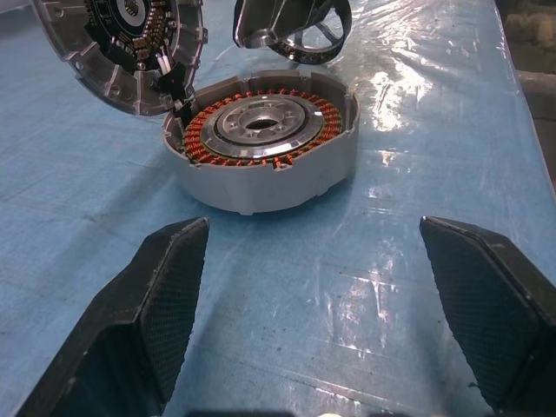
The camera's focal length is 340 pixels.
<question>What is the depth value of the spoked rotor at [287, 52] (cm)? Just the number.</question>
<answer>28</answer>
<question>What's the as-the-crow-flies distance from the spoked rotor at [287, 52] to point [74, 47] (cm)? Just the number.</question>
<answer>18</answer>
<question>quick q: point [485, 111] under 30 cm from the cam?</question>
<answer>Yes.</answer>
